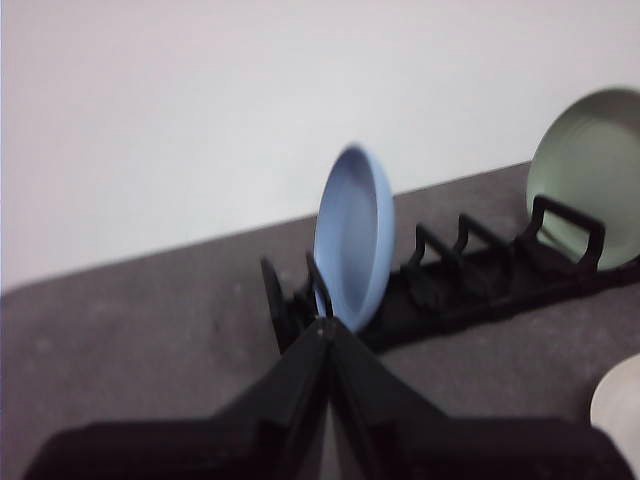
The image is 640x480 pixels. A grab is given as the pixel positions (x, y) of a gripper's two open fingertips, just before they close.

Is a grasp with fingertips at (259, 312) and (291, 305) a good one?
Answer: Yes

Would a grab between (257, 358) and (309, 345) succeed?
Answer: No

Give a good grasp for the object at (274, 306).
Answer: [[260, 309], [290, 301]]

